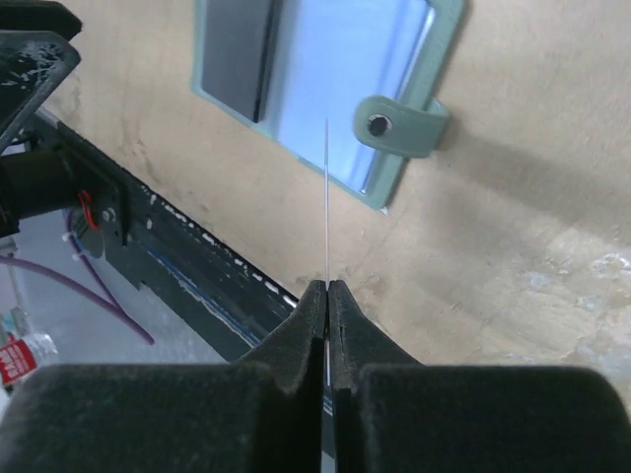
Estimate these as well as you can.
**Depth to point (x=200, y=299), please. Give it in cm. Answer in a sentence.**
In this image, the depth of point (x=200, y=299) is roughly 37.3 cm.

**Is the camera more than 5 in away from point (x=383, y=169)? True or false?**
True

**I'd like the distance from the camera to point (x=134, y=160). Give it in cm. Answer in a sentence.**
From the viewpoint of this photo, point (x=134, y=160) is 38.1 cm away.

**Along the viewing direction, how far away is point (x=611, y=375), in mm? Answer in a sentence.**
Looking through the camera, point (x=611, y=375) is about 177 mm away.

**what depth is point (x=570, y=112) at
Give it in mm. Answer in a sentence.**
In camera coordinates, point (x=570, y=112) has a depth of 156 mm.

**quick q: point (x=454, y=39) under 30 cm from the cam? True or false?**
True

